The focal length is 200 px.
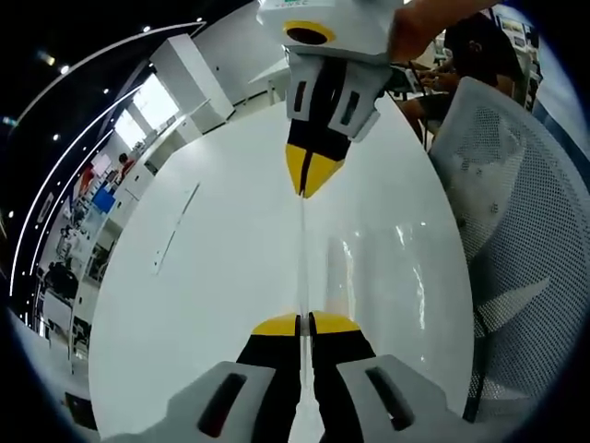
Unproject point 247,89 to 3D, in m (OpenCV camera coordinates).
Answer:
(-1.203, -3.029, 3.683)

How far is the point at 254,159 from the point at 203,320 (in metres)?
0.38

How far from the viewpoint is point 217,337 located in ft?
0.75

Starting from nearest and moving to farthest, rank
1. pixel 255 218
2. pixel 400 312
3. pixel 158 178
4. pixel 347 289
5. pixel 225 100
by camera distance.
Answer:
pixel 400 312, pixel 347 289, pixel 255 218, pixel 158 178, pixel 225 100

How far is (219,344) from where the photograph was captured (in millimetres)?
221

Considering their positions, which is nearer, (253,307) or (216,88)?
(253,307)

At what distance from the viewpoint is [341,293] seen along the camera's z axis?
8.39 inches

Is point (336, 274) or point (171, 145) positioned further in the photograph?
point (171, 145)

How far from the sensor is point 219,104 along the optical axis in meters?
3.25

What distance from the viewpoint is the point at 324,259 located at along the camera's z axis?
0.810 feet

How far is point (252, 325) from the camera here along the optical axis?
0.23m

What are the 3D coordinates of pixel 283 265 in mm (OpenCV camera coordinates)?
(-22, 62, 264)

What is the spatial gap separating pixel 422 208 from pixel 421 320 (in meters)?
0.15

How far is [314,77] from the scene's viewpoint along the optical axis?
121mm

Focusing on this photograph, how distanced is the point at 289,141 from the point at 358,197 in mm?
161

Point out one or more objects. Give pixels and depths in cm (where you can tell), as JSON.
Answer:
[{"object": "person", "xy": [471, 55]}, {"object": "clear plastic zip bag", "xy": [364, 277]}, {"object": "mesh chair", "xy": [516, 231]}, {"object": "white table", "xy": [212, 277], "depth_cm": 29.7}]

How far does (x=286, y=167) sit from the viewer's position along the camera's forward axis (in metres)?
0.39

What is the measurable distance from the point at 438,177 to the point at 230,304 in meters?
0.37
